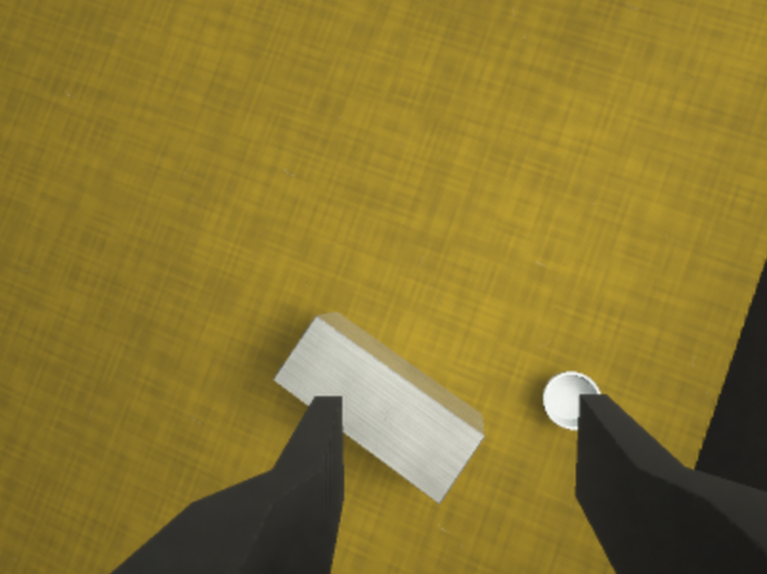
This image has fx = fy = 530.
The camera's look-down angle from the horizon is 81 deg.
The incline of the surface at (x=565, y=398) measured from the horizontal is 0 deg.
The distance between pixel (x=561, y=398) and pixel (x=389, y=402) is 11.4 cm.
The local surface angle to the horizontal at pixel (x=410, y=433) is 0 deg.
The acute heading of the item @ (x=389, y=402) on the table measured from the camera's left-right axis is 34 deg.
